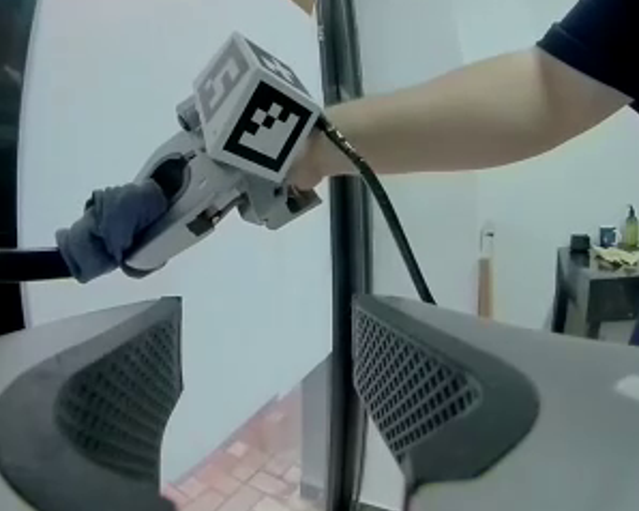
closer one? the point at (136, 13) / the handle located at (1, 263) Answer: the handle located at (1, 263)
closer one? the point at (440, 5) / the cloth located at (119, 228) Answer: the cloth located at (119, 228)
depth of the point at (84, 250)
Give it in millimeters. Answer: around 203 mm
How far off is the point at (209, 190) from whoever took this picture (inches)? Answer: around 8.7 in
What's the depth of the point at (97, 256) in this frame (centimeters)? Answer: around 20.9 cm
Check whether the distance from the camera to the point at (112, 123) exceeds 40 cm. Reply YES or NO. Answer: NO
